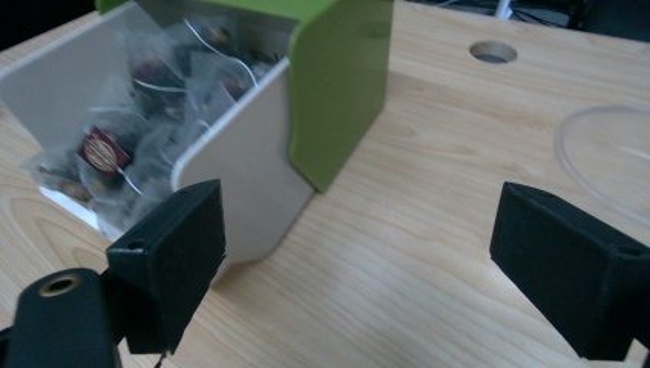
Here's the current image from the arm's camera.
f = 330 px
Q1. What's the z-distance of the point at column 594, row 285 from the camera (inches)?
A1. about 2.5 in

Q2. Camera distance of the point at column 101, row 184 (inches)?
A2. about 6.6 in

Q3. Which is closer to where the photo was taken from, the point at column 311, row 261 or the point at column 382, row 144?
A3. the point at column 311, row 261

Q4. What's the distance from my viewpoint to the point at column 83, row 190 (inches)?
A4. about 7.1 in

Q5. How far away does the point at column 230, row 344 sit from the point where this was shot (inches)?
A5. about 7.3 in

